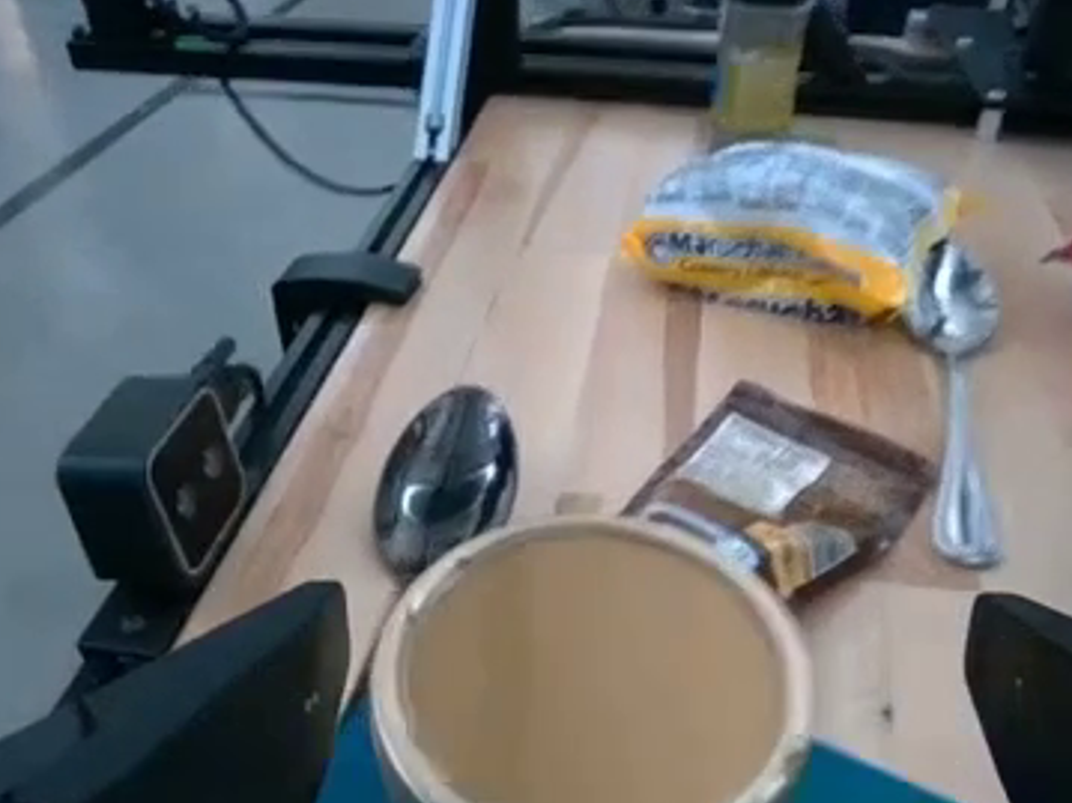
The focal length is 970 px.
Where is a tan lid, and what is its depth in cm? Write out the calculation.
Pixel: (589, 705)
Endpoints: (374, 691), (807, 691)
Size in pixels = 807 - 374 = 433 px
True size ≈ 5.5 cm
Depth = focal length · true size / size in pixels = 970 · 5.5 / 433 = 12.3 cm
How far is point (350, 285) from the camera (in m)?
0.415
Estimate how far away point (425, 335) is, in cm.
39.9
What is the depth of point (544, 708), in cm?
13.1
